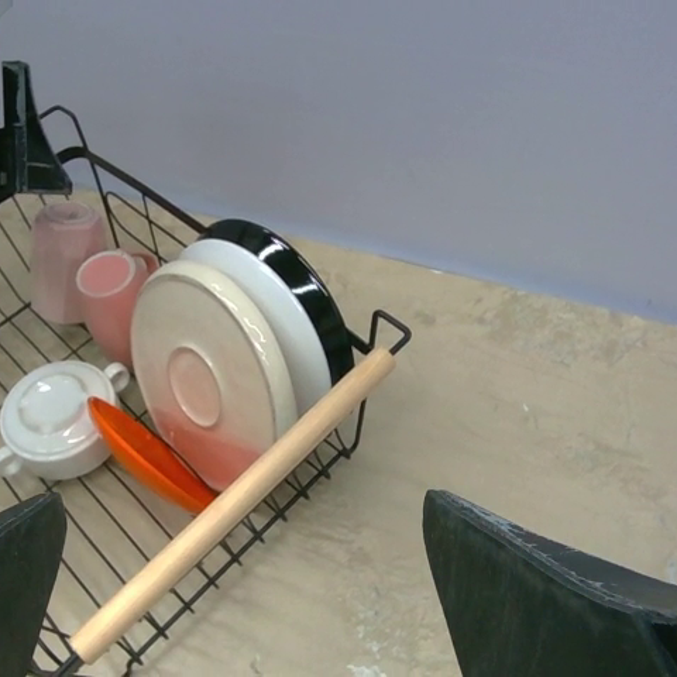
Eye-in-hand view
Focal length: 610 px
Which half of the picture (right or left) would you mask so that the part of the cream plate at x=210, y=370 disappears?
left
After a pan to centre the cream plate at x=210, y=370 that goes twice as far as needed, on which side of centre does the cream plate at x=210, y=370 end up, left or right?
right
